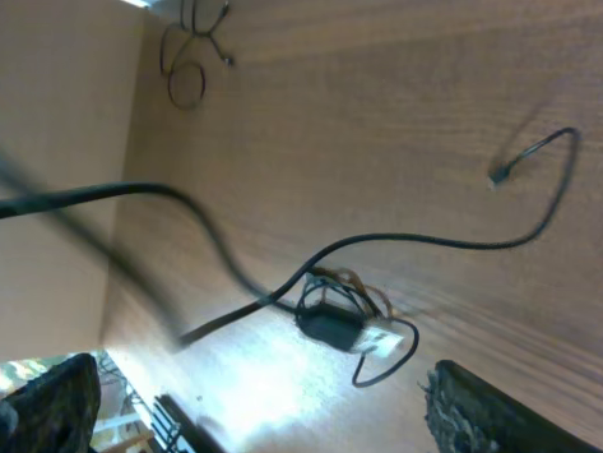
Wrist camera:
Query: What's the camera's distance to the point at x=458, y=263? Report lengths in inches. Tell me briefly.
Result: The point at x=458, y=263 is at a depth of 14.8 inches.
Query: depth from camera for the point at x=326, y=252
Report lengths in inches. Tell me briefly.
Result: The point at x=326, y=252 sits 19.0 inches from the camera.
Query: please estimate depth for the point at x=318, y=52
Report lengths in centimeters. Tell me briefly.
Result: In camera coordinates, the point at x=318, y=52 has a depth of 51.4 centimeters.
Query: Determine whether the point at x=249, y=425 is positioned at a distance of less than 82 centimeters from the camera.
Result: yes
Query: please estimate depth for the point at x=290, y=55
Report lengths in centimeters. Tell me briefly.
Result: Relative to the camera, the point at x=290, y=55 sits at a depth of 55.0 centimeters.
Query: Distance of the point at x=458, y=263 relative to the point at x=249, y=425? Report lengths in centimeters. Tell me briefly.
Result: Measured in 3D, the distance from the point at x=249, y=425 to the point at x=458, y=263 is 37.2 centimeters.
